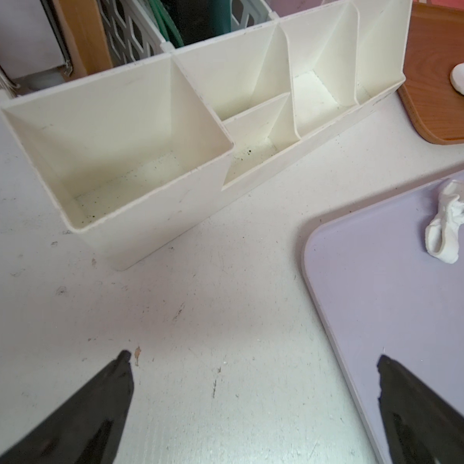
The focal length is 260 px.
**Question:** How far ahead, along the approach direction, is the ragged white dough scrap seen at 449,225 from the gripper fingers? [cm] Reply in plain English.
**Answer:** 18.0 cm.

**Question:** Say whether the arm needs to shift left or right to align with the ragged white dough scrap seen at 449,225. Reply in plain English.
**Answer:** My answer: right.

